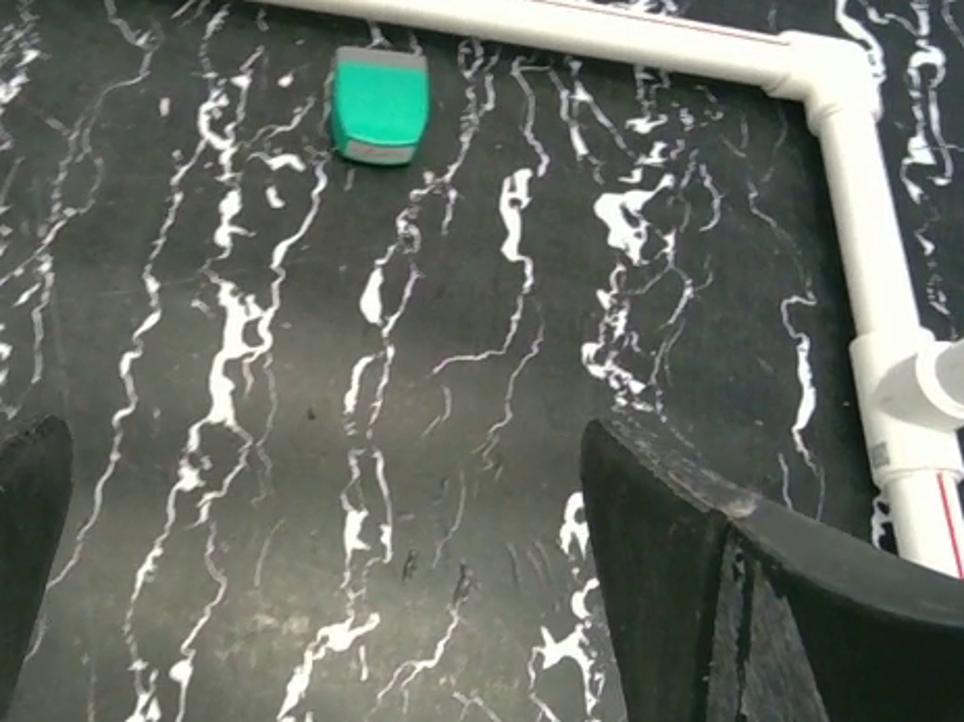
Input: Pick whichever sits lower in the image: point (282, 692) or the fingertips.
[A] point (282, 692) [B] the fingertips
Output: A
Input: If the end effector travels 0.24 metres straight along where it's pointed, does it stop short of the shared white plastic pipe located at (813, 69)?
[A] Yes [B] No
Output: A
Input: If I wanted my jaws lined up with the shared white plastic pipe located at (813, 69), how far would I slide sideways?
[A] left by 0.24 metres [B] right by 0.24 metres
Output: B
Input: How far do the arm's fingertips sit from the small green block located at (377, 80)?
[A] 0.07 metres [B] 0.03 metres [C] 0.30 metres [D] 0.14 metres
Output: C
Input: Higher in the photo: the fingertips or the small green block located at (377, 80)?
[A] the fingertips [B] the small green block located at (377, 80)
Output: B
